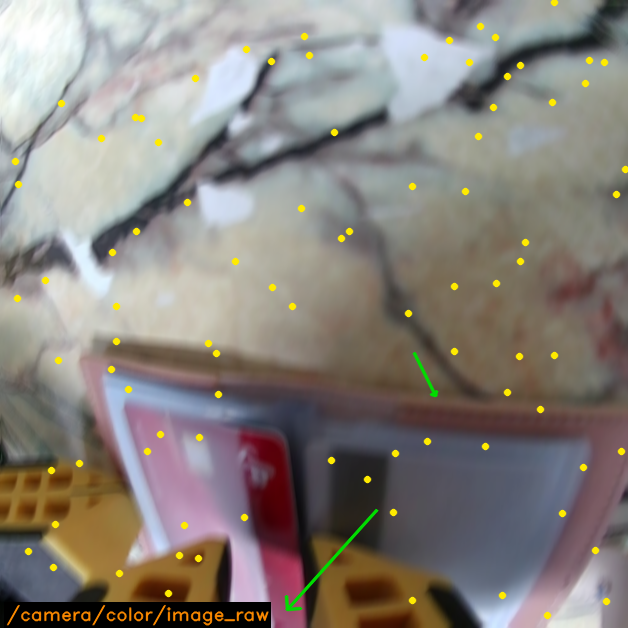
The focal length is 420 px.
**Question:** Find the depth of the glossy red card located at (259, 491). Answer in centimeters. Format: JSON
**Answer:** {"result_cm": 9}

